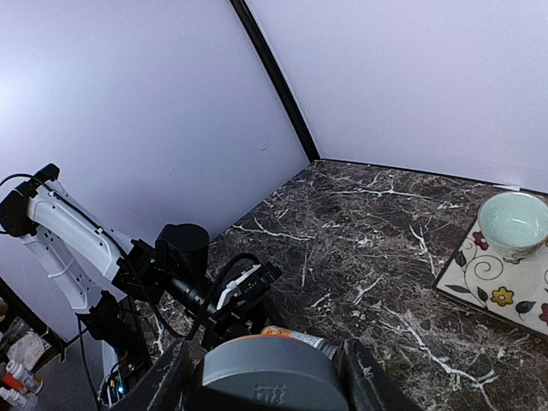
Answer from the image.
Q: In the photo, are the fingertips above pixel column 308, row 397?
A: Yes.
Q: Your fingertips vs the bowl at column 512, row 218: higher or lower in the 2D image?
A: The fingertips are lower in the 2D image.
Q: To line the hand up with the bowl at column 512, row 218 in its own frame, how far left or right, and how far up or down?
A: Shift 37.0 cm to the right and 7.3 cm down.
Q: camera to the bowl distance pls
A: 33.4 cm from the camera.
